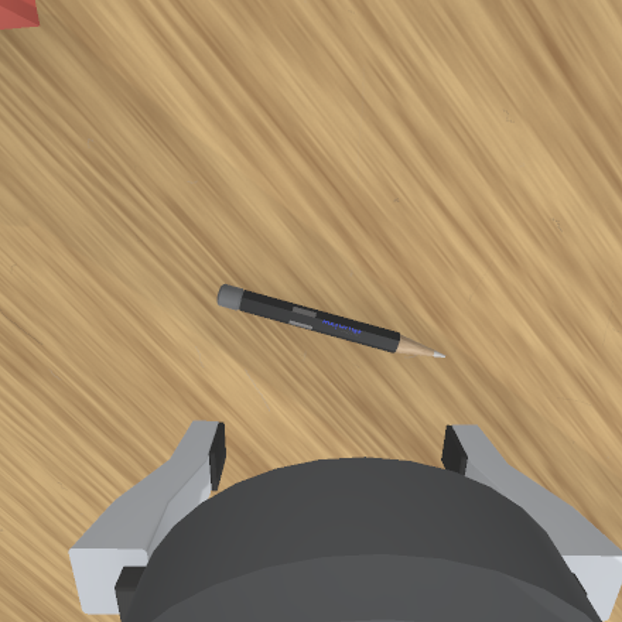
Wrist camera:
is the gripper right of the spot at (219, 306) yes
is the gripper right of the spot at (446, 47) no
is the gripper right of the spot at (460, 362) no
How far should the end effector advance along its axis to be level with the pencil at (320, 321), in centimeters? Approx. 5.0 cm.
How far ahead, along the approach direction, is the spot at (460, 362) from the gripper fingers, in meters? That'd be 0.054 m.
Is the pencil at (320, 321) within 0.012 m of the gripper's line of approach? no
